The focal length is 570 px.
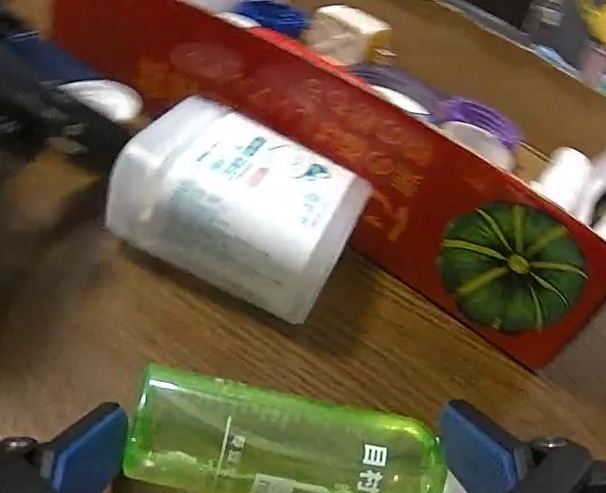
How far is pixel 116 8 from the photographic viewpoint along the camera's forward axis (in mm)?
257

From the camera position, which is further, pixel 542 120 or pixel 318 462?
pixel 542 120

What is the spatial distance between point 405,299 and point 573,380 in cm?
8.6

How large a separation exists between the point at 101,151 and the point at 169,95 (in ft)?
0.241

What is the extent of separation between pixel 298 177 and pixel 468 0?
15.342ft

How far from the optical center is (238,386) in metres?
0.133

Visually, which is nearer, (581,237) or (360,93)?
(581,237)

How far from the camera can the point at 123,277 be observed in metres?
0.200

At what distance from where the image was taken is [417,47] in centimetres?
40.8

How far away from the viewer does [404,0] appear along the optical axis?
397 mm

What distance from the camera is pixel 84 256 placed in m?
0.202

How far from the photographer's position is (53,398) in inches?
6.13

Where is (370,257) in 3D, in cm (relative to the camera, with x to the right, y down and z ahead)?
(2.9, 0.5, 24.4)

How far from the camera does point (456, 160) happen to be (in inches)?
7.91

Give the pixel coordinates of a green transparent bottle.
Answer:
(284, 448)

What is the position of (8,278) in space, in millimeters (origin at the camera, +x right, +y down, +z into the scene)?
(-104, 10, 183)

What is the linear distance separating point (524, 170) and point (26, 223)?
30.7cm

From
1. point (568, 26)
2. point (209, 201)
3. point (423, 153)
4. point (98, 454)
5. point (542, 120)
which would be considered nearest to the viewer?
point (98, 454)
